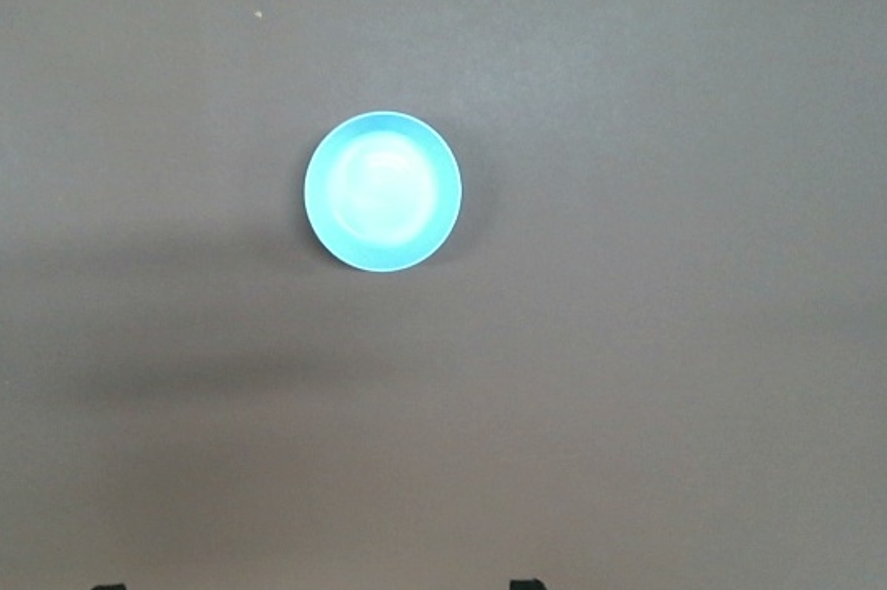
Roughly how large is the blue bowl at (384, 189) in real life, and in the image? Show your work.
Actual span ~ 12.3 cm
Edges: (382, 112), (382, 272)
Apparent span = 272 - 112 = 160 px
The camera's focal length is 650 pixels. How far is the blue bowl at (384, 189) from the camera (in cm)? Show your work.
Distance = focal length * actual span / apparent span = 650 * 12.3 / 160 = 50.0 cm
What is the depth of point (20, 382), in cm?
59.3
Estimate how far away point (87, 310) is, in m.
0.57
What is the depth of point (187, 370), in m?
0.58
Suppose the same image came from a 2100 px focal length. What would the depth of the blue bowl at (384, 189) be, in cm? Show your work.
Distance = focal length * actual span / apparent span = 2100 * 12.3 / 160 = 161.4 cm
